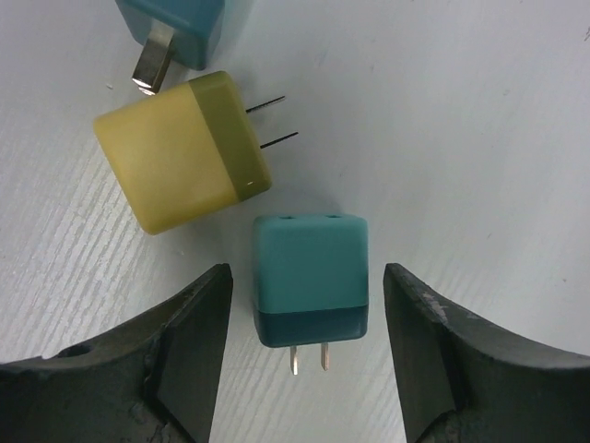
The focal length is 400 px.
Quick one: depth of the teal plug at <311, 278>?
about 13.8 centimeters
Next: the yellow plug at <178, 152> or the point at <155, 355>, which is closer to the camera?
the point at <155, 355>
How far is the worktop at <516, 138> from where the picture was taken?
about 17.8 centimeters
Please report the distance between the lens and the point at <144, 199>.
about 12.5 centimeters
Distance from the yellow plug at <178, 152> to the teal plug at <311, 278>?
about 6.0 centimeters
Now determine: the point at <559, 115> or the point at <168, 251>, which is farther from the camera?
the point at <559, 115>
